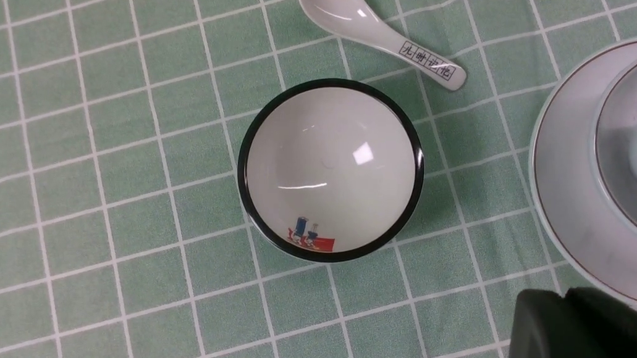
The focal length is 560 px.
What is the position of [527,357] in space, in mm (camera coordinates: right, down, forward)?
(39, 33, 103)

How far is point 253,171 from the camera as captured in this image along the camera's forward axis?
1.133ft

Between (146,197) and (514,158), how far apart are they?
257mm

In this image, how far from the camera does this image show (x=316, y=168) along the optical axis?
14.47 inches

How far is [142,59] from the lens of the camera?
1.378 ft

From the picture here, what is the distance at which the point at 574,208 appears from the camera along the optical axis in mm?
357

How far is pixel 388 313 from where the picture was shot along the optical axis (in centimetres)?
36.8

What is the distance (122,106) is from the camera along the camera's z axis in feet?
1.361

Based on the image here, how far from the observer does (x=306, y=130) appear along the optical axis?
361 millimetres

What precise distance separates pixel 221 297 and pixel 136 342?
64 mm

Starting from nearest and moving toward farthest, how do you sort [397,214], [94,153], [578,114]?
[397,214], [578,114], [94,153]

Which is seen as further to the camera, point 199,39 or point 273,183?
point 199,39

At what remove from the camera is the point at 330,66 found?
404 millimetres

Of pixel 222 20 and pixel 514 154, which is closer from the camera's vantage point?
pixel 514 154

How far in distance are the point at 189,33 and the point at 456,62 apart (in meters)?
0.196

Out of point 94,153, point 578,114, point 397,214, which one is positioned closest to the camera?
point 397,214

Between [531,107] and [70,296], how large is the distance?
13.51 inches

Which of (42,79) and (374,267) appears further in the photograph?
(42,79)

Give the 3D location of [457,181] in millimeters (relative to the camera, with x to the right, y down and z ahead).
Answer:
(95, 2, 379)

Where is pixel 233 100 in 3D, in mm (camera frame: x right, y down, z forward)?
(-61, -56, 407)

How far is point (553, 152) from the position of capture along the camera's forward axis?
36.2 centimetres

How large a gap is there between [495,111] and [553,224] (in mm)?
87

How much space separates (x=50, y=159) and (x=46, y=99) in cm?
4.6
